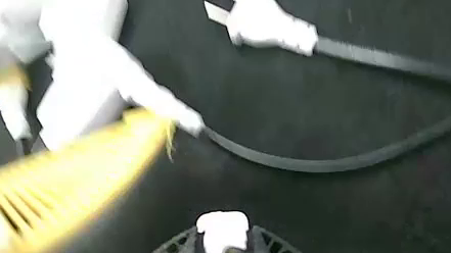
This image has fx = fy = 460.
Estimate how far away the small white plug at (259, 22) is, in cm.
20.3
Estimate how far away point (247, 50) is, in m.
0.22
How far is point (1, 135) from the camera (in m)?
0.24
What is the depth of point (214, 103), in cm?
21.8
